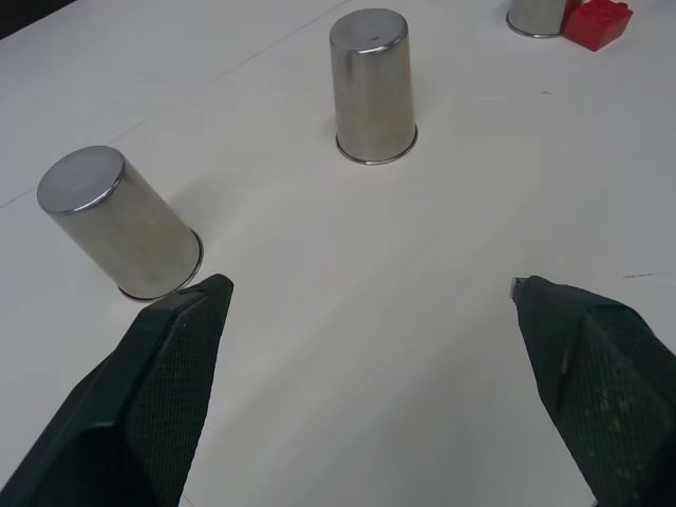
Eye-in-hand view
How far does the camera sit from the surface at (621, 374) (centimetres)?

That's 6.3 cm.

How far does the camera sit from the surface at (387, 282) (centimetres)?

That's 23.1 cm.

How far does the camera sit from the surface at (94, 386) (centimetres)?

That's 6.0 cm.

